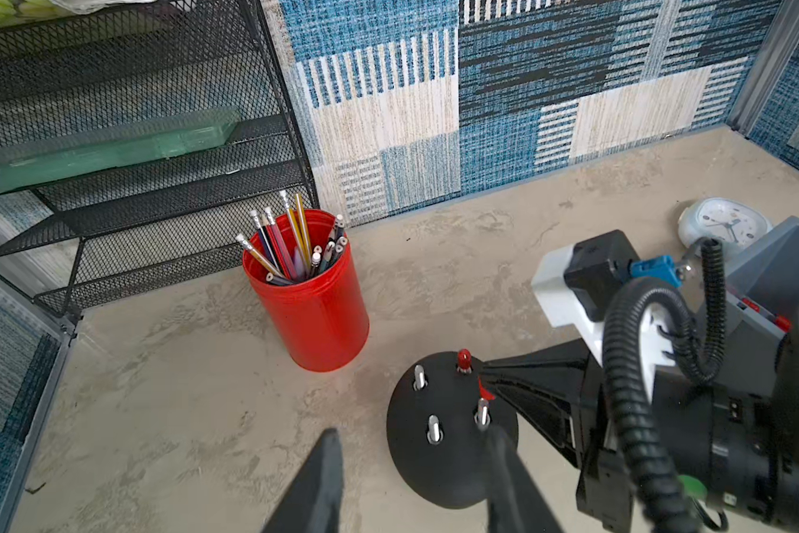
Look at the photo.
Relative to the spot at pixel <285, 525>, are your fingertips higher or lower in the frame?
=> higher
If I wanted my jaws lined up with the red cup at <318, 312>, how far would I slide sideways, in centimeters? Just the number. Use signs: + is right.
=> -9.9
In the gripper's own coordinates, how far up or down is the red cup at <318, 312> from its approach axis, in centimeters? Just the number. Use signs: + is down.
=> 16.7
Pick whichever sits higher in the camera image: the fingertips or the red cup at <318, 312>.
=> the red cup at <318, 312>
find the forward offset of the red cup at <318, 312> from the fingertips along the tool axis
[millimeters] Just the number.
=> 258
